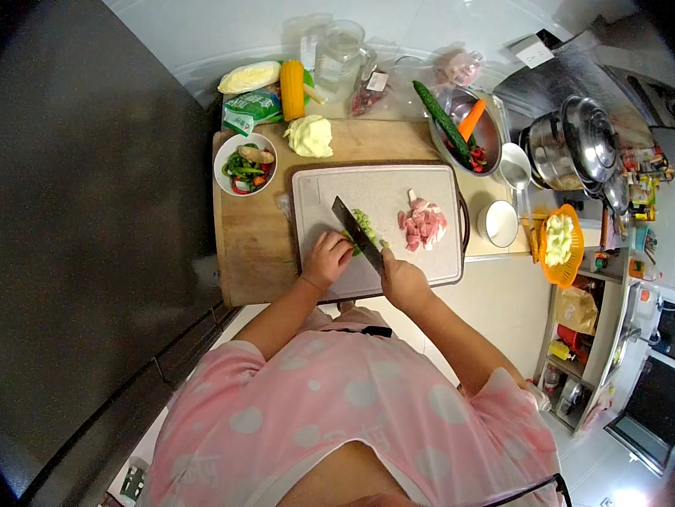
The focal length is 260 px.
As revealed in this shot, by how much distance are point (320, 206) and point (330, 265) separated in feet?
0.445

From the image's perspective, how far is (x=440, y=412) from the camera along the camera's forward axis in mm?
218

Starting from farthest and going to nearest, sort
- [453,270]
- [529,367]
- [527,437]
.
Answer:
[529,367] > [453,270] > [527,437]

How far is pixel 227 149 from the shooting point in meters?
0.493

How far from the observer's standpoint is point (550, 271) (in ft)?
2.026

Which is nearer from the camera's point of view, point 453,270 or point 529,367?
point 453,270

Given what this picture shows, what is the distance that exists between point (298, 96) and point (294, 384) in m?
0.540

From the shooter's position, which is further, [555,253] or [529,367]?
[529,367]

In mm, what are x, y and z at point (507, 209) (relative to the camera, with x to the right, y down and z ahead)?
(482, -129, 616)

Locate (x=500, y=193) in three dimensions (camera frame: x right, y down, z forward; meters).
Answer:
(0.490, -0.184, 0.656)

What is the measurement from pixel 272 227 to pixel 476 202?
1.800ft

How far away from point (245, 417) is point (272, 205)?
0.452 m

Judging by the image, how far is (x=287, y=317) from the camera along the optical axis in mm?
430

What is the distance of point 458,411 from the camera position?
21.9 cm

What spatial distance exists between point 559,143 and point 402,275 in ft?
1.813

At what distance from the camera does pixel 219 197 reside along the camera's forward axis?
0.557 meters

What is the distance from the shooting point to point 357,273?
56.1 centimetres

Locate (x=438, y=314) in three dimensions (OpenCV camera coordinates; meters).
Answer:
(0.159, 0.094, 0.376)

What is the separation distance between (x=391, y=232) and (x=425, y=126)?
29.3 centimetres

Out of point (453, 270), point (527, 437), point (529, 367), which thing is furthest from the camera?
point (529, 367)

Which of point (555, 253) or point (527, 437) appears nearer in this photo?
point (527, 437)

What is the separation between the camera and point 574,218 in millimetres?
617

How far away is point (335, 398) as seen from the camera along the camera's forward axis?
235 mm
